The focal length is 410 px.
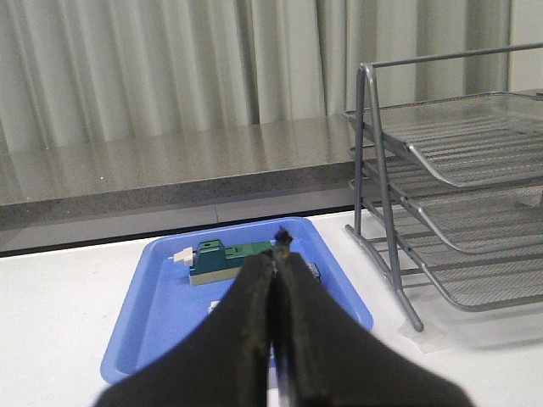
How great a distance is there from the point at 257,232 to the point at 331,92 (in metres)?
0.79

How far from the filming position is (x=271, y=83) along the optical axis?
1.34 metres

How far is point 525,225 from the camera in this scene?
1.957 ft

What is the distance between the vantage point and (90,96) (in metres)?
1.30

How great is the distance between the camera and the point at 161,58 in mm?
1295

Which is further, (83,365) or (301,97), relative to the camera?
(301,97)

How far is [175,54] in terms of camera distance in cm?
129.4

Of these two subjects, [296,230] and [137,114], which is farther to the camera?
[137,114]

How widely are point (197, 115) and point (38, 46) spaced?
0.49m

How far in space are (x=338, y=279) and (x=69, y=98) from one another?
3.732 ft

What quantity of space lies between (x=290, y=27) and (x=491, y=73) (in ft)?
2.23

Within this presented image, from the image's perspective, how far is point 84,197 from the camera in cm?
73.8

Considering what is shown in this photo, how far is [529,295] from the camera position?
0.39 m

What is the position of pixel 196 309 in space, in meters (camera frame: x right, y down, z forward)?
(-0.094, 0.154, 0.517)

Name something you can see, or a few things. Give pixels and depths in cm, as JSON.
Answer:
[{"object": "tray", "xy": [153, 340], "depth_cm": 46.4}]

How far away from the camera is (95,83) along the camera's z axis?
1.27 meters

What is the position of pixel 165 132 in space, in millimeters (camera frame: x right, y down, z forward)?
(-344, -168, 1350)
